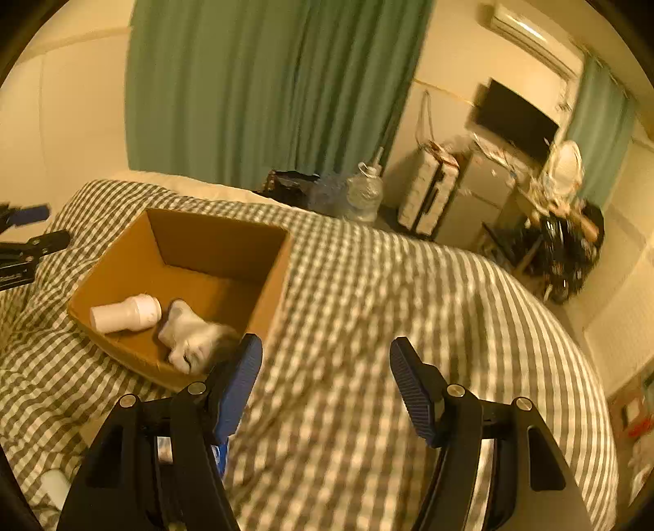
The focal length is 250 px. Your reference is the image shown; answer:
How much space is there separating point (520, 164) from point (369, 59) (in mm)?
1511

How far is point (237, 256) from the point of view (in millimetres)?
320

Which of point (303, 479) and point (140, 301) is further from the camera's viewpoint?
point (140, 301)

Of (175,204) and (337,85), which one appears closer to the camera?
(175,204)

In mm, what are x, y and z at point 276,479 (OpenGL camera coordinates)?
(-43, -180, -163)

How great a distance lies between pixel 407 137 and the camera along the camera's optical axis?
1770 millimetres

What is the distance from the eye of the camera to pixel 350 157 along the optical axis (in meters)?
2.042

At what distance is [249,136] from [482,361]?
1730 mm

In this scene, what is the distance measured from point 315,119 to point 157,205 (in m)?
1.908

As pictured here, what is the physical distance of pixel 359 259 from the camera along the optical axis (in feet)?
1.310

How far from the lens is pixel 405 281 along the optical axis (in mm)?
348

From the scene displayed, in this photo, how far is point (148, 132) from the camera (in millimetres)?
719

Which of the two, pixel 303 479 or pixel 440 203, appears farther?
pixel 440 203

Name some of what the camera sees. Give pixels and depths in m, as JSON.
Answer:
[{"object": "checked cover", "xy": [388, 310], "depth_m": 0.312}, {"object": "open cardboard box", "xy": [220, 241], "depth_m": 0.306}, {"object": "white bottle", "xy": [124, 313], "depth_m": 0.227}]

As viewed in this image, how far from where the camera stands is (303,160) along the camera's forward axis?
216.7 centimetres

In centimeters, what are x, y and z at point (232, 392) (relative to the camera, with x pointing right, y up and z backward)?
(-3.1, -4.0, -7.4)

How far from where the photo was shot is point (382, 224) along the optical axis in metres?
1.870

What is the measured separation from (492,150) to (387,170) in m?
0.941
